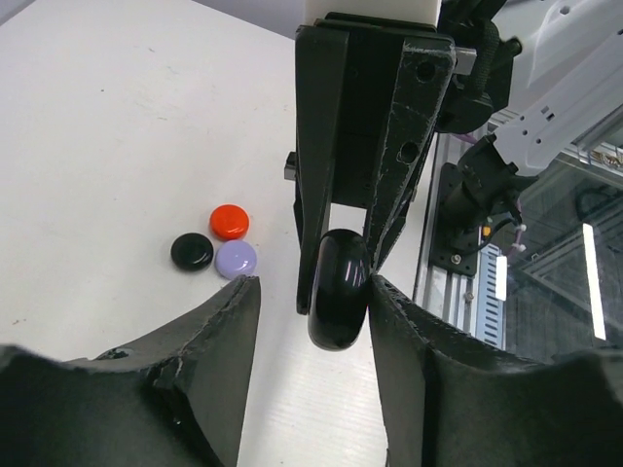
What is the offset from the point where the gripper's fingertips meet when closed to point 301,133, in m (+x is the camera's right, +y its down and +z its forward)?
(-0.005, -0.064, 0.018)

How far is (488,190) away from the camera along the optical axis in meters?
0.473

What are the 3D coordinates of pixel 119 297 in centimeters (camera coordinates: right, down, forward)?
(-21.3, 6.6, 41.9)

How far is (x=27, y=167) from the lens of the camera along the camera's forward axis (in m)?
0.470

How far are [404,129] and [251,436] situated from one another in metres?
0.346

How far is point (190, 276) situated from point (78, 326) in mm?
124

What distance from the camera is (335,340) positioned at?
13.8 centimetres

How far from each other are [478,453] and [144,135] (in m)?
0.569

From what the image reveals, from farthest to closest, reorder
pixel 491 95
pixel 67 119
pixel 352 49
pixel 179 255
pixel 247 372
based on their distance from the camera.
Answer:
pixel 67 119 > pixel 179 255 > pixel 491 95 > pixel 352 49 > pixel 247 372

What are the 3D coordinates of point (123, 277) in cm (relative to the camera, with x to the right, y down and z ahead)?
(-21.4, 4.6, 43.0)

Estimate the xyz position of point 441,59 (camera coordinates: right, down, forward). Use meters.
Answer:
(0.050, -0.069, 0.147)

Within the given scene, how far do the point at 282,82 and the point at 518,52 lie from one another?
45.3 cm

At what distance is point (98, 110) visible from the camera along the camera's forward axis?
0.535m

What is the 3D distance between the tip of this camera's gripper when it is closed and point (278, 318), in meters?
0.310

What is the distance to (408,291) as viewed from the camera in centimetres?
50.4

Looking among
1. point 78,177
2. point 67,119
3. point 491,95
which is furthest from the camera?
point 67,119

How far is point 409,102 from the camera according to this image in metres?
0.156

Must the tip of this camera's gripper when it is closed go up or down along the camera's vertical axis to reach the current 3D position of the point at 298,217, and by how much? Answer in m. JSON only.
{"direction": "up", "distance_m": 0.028}

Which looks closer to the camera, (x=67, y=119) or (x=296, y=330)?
(x=296, y=330)

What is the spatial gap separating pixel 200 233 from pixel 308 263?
1.098 feet

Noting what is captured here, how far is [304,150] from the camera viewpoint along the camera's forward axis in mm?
169

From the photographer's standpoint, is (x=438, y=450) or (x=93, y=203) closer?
(x=438, y=450)

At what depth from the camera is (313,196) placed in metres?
0.172

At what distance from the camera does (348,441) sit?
0.400 m

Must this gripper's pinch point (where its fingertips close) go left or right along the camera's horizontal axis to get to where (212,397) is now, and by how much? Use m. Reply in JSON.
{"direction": "left", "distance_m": 0.023}

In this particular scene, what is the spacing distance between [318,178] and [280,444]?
0.321 metres

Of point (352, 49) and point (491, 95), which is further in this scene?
point (491, 95)
